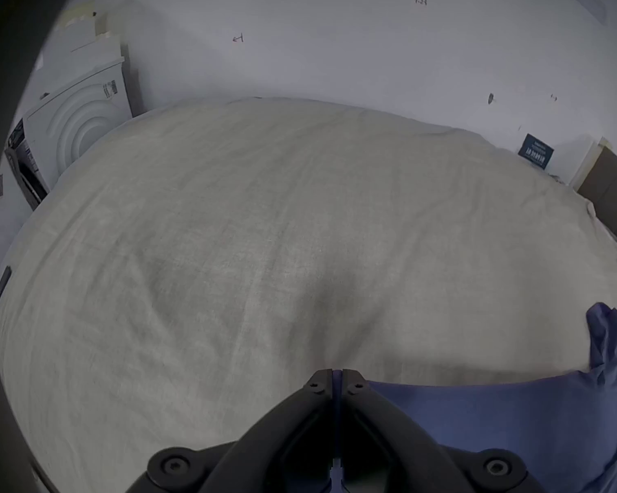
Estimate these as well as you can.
Which is at less depth: point (385, 162) or point (440, 97)?
Options: point (440, 97) | point (385, 162)
point (385, 162)
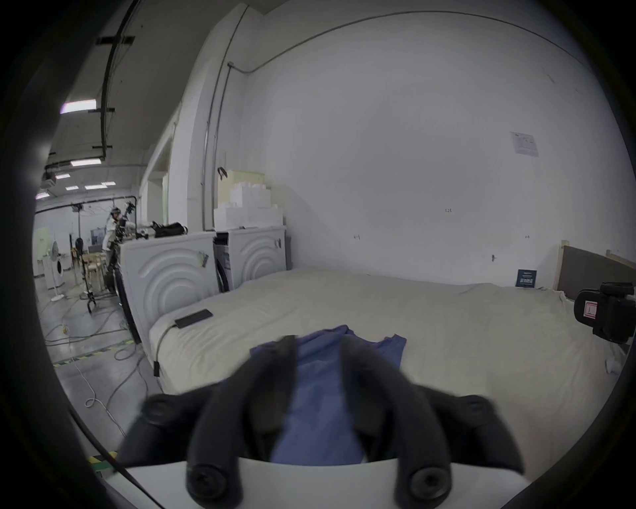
Which is at less depth: point (273, 152) or point (178, 239)?
Options: point (273, 152) | point (178, 239)
point (178, 239)
